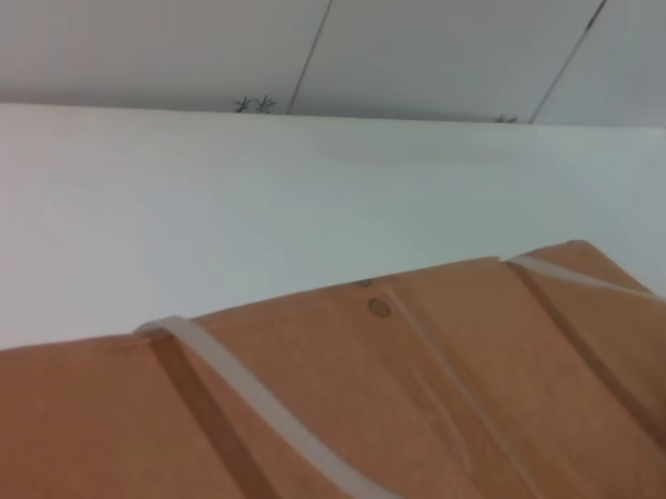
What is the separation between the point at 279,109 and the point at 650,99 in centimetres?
67.5

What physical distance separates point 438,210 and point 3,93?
408 mm

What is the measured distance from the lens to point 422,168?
829mm

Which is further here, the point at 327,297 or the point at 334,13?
the point at 334,13

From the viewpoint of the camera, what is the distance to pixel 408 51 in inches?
33.36

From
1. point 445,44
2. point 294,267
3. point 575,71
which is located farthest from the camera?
point 575,71

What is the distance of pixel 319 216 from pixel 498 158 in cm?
34.5

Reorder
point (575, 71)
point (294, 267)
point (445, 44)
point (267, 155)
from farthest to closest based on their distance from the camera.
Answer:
point (575, 71), point (445, 44), point (267, 155), point (294, 267)

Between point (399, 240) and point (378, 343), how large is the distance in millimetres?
200

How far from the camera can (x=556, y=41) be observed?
96.4 centimetres

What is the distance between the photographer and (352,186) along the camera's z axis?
73.6 cm

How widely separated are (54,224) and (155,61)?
222mm

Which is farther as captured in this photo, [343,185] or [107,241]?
[343,185]

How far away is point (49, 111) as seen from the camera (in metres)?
0.646

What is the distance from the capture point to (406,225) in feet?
2.346

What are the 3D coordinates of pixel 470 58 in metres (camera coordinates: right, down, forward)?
(0.162, -0.226, 0.904)

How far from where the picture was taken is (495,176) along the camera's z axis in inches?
34.75

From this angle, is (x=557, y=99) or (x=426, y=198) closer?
(x=426, y=198)

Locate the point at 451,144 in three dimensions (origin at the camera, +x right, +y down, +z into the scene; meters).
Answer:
(0.141, -0.126, 0.910)

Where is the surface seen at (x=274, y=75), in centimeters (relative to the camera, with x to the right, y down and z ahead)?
(-5.9, -17.6, 77.5)

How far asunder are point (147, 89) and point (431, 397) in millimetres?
405

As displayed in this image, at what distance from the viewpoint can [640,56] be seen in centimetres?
108.8

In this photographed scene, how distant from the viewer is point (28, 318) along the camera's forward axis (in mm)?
458
